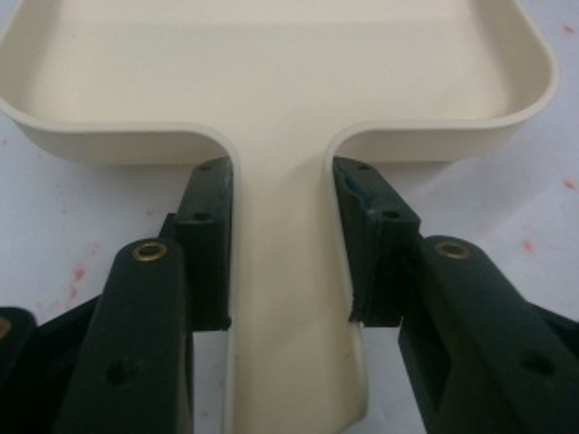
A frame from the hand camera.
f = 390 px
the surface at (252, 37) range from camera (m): 0.146
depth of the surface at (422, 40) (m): 0.150
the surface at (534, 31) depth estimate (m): 0.124
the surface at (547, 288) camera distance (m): 0.133
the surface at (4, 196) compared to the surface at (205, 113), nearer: surface at (205, 113)
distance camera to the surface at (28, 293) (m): 0.134
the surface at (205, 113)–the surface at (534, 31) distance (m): 0.104
